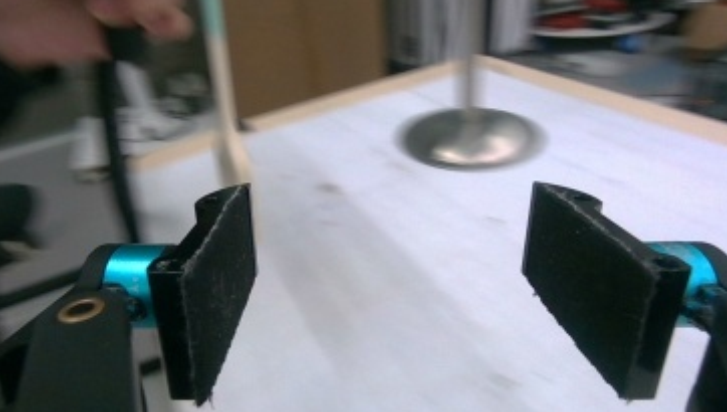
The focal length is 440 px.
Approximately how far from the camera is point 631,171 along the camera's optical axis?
0.396 m

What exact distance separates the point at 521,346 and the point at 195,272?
9.17 inches

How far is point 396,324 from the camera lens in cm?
27.9

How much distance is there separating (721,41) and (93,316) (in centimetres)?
295.8

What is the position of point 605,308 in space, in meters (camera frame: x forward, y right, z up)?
(0.081, 0.044, -0.018)

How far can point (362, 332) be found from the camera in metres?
0.276

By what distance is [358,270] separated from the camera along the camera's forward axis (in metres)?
0.323

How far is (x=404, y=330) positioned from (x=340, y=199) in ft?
0.524

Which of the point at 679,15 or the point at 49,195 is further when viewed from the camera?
the point at 679,15

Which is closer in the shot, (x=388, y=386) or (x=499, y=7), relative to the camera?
(x=388, y=386)

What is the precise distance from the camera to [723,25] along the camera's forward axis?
2199 millimetres

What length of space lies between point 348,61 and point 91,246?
4.467ft

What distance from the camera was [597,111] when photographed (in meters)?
0.502

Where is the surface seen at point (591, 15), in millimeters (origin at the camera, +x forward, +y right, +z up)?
(2775, 1439, 1207)

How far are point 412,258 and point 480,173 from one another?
0.134m

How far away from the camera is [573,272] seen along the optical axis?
0.298 feet

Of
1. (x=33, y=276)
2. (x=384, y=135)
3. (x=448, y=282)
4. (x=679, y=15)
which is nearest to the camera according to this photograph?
(x=448, y=282)

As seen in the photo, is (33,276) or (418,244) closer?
(418,244)

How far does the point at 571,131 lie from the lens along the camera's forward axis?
0.469 meters

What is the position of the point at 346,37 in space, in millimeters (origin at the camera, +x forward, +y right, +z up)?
(2028, -81, 792)

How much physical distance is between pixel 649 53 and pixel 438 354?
3.087 metres

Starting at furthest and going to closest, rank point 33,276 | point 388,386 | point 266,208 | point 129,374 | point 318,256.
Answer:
point 33,276 > point 266,208 > point 318,256 > point 388,386 > point 129,374

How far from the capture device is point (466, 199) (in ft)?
1.260
